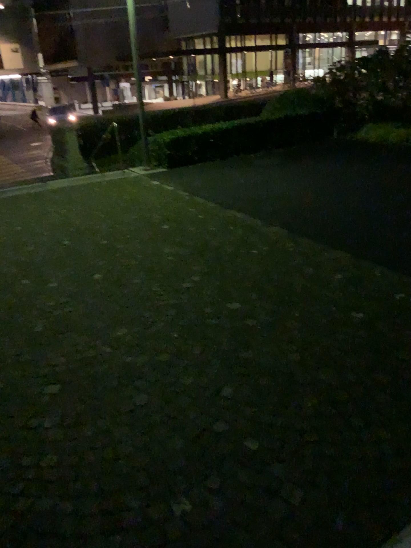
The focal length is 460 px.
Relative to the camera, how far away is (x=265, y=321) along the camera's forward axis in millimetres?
3455

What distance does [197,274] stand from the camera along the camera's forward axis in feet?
14.2

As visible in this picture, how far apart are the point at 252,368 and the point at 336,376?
514mm

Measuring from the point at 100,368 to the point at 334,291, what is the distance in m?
1.99

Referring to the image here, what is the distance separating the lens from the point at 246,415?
99.3 inches

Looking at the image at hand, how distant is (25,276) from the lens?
4.57m

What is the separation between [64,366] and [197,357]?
90cm

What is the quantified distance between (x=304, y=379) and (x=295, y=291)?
1201mm

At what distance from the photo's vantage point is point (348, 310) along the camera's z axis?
3.50 metres

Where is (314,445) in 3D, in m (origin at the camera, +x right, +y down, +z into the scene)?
(0.55, 0.89, 2.29)

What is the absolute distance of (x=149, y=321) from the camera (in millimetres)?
3596

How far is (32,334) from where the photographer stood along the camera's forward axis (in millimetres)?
3508

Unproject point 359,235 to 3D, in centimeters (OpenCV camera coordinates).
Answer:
(167, -35, 491)

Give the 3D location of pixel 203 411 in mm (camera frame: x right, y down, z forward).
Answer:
(-7, 809, 2582)

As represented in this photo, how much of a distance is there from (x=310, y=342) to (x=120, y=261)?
7.78ft

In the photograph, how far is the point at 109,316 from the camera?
3.70 m

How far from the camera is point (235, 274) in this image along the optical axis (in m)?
4.27
